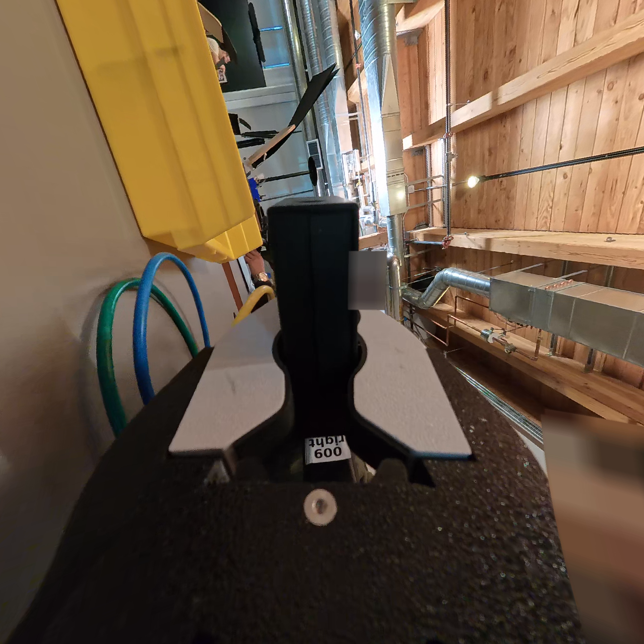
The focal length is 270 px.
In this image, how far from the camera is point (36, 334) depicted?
0.113 metres

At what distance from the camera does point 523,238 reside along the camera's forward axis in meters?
2.497

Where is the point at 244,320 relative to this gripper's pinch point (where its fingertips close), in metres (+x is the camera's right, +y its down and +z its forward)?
(-0.030, 0.010, -0.037)

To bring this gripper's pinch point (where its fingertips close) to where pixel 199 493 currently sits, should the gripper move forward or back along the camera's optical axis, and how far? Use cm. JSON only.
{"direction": "back", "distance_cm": 9.1}

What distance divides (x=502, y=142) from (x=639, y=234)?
59.59 inches

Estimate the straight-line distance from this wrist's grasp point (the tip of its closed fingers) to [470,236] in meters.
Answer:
3.427

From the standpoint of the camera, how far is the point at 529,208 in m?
2.677

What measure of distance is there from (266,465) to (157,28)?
359 mm

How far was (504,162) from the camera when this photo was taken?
2.798 metres

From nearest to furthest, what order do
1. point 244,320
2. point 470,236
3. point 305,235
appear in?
point 305,235 → point 244,320 → point 470,236

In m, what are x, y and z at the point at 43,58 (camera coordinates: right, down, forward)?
(-0.179, -0.170, 0.174)

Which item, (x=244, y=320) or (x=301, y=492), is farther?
(x=244, y=320)

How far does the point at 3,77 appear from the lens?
0.135 m

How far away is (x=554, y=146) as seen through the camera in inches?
91.41

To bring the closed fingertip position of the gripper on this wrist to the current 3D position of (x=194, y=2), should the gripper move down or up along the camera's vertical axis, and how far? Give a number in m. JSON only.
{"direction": "up", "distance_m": 0.242}

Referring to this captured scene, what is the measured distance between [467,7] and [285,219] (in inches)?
171.53

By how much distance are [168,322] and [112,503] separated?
0.221 m

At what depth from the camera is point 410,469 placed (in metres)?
0.064

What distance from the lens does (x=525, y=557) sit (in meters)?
0.045

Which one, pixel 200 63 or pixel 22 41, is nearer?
pixel 22 41

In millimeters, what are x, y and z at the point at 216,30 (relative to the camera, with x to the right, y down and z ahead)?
(-1001, -2772, 2571)

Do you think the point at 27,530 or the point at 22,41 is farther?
the point at 22,41

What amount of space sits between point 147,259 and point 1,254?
14.0 cm

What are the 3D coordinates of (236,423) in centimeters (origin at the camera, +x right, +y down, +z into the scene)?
(-2.1, 2.6, 6.8)

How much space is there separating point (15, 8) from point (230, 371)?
0.263 metres

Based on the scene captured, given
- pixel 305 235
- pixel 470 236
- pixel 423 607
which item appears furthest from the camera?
pixel 470 236

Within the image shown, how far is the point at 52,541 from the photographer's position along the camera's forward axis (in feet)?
0.316
